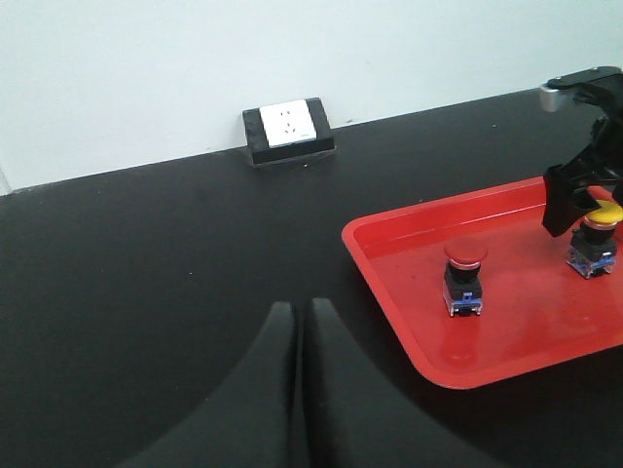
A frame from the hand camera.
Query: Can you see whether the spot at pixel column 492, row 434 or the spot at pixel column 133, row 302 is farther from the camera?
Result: the spot at pixel column 133, row 302
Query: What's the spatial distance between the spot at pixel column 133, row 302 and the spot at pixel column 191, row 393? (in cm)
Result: about 16.1 cm
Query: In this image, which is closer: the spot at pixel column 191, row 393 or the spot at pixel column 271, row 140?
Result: the spot at pixel column 191, row 393
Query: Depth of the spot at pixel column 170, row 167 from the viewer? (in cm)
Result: about 86.1 cm
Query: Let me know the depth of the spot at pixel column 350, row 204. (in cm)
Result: about 68.8 cm
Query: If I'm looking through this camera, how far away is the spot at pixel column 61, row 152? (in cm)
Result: about 84.0 cm
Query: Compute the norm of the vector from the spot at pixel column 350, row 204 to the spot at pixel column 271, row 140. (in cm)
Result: about 21.6 cm
